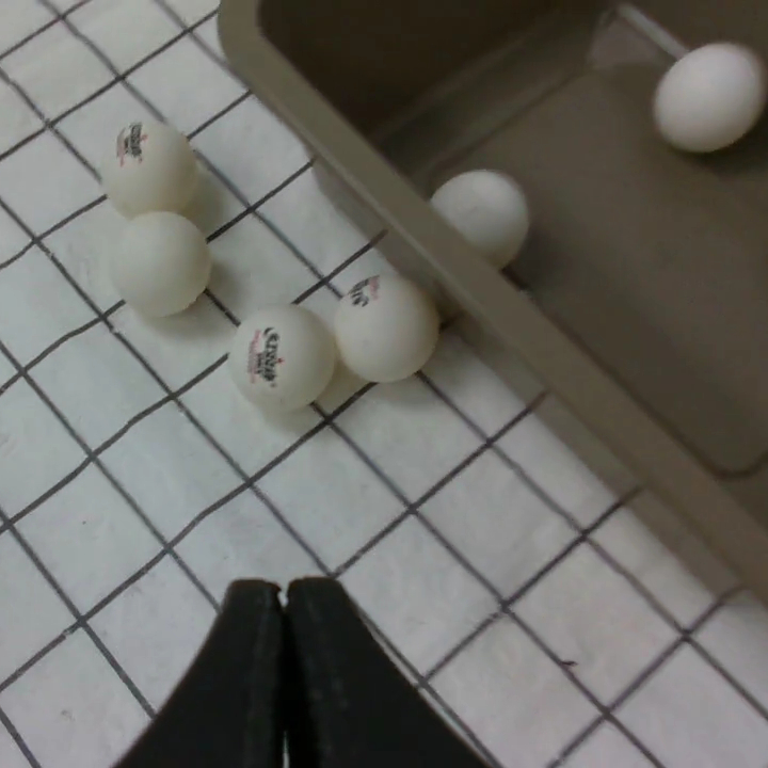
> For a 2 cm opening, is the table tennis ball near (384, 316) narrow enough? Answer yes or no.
No.
